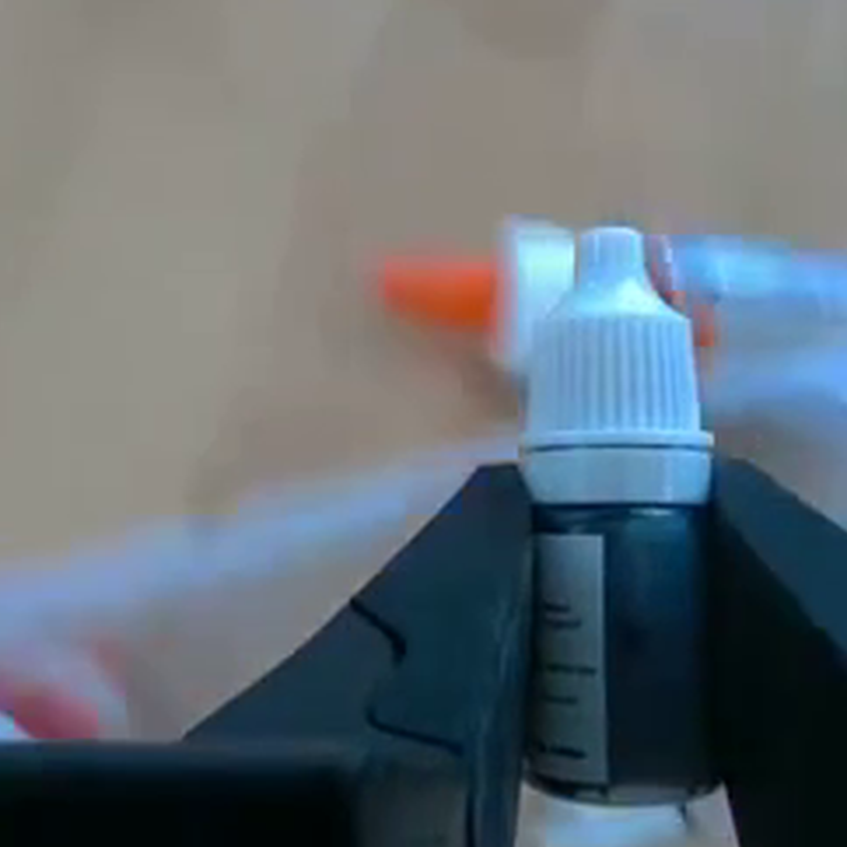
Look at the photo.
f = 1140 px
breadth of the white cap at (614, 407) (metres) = 0.014
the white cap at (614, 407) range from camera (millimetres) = 96
